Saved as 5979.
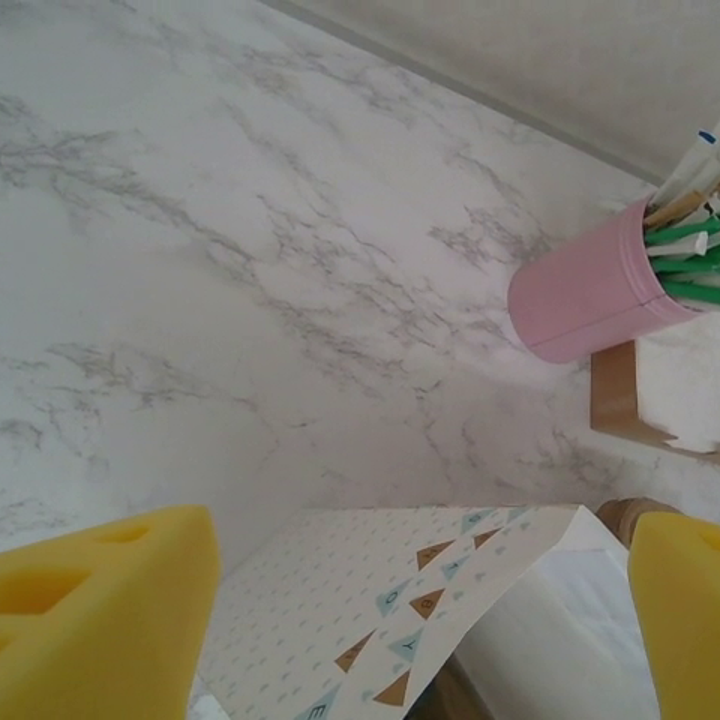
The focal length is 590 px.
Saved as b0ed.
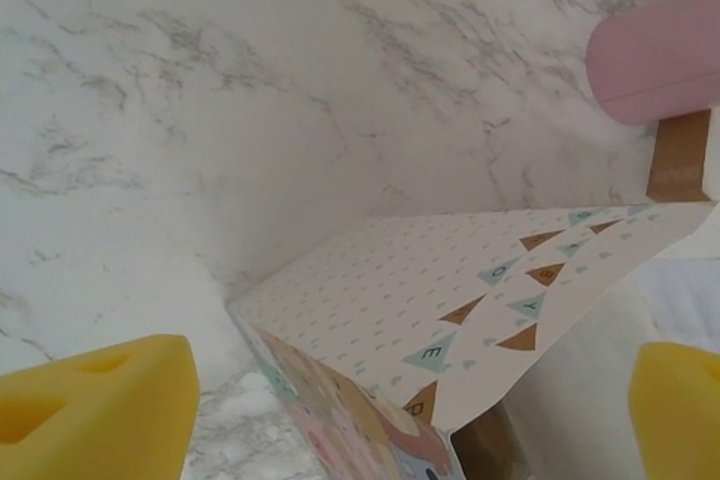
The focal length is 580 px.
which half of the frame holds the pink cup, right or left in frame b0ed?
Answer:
Right.
